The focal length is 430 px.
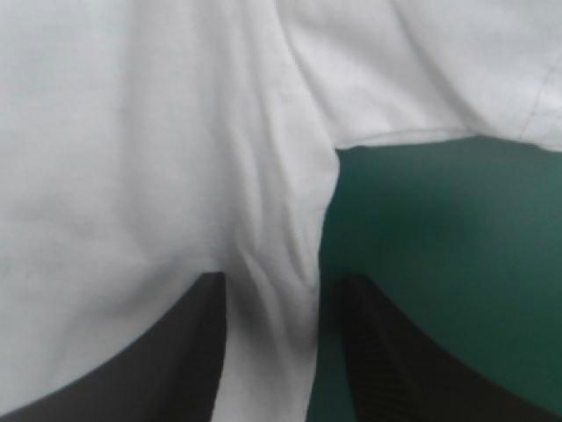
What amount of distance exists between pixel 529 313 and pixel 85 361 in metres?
0.127

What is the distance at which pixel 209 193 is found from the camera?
111mm

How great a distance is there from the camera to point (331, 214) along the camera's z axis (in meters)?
0.113

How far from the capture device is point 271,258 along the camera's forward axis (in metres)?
0.116

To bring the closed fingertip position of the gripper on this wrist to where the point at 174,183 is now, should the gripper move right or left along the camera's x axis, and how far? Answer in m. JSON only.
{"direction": "left", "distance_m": 0.028}

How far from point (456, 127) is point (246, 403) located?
0.099m

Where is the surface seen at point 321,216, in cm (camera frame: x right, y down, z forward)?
(1.1, 0.7, 11.2)

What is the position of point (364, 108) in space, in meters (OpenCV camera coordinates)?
(0.020, -0.019, 0.103)

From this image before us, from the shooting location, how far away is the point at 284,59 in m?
0.099

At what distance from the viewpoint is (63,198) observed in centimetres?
11.2

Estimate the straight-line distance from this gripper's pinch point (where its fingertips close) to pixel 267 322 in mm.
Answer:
7

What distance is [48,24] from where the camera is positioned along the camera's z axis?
0.323ft

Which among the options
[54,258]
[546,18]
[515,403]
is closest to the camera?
[515,403]

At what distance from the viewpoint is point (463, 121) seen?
0.104 m

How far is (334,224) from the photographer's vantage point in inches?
4.48

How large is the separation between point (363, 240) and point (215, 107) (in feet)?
0.168

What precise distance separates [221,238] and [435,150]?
0.058 meters

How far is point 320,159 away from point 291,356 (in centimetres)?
5.9

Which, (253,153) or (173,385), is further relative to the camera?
(253,153)

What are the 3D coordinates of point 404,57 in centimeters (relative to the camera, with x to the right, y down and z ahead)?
(2.8, -3.0, 9.9)

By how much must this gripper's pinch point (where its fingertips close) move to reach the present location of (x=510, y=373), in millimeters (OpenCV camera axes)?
(66, 21, 5)

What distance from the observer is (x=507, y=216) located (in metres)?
0.112

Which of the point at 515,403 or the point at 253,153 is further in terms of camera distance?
the point at 253,153

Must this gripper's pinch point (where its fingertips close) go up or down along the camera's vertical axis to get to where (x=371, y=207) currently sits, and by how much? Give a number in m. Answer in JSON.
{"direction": "up", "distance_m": 0.028}

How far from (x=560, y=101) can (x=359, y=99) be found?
46 mm

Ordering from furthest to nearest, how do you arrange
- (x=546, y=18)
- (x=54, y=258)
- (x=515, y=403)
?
(x=54, y=258)
(x=546, y=18)
(x=515, y=403)

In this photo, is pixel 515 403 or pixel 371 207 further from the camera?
pixel 371 207
